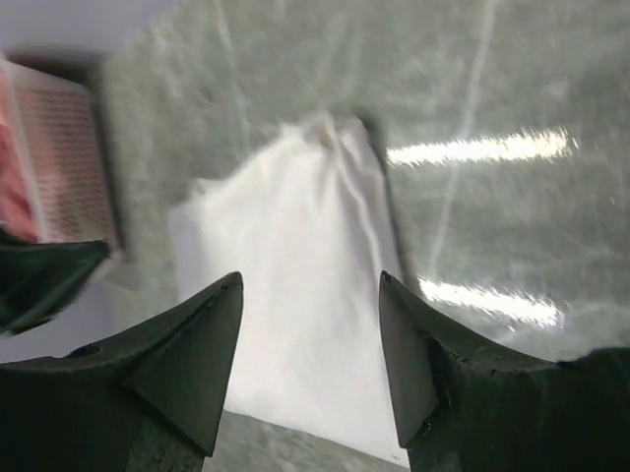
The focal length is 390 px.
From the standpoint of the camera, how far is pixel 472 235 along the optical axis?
193mm

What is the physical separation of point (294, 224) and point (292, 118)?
0.07 metres

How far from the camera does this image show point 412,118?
0.20 m

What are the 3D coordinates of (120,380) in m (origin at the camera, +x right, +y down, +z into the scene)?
(-0.032, 0.023, 0.061)

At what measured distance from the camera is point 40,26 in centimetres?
40.9

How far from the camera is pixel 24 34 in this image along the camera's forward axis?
1.423 feet

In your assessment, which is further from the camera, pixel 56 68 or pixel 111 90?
pixel 56 68

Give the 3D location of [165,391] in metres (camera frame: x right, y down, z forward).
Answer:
(-0.032, 0.032, 0.078)

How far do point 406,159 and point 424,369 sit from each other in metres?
0.15

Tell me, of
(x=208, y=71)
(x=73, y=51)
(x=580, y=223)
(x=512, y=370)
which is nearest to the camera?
(x=512, y=370)

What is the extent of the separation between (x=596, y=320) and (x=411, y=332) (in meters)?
0.12

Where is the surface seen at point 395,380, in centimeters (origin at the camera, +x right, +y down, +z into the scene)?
(2.1, 4.2, 11.1)

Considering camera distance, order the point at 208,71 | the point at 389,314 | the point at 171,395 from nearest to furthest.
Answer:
the point at 171,395
the point at 389,314
the point at 208,71

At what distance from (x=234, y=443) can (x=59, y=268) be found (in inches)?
11.42

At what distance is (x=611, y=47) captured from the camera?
0.14 metres

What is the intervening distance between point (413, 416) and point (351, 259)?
0.488 ft

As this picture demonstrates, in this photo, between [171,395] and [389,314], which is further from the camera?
[389,314]

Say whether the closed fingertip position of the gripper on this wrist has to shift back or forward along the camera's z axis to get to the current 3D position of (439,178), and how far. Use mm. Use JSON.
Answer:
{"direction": "forward", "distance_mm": 50}

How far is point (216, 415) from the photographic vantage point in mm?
113

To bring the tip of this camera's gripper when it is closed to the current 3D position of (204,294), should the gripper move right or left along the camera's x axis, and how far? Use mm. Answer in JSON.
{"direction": "left", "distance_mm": 31}

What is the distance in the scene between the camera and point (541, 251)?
171 mm

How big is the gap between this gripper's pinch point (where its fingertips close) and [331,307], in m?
0.10

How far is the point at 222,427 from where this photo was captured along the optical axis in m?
0.47

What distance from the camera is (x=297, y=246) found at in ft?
0.88

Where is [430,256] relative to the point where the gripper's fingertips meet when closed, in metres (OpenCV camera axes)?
(0.064, -0.006, 0.063)

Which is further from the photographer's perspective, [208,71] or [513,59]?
[208,71]

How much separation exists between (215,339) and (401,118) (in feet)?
0.50
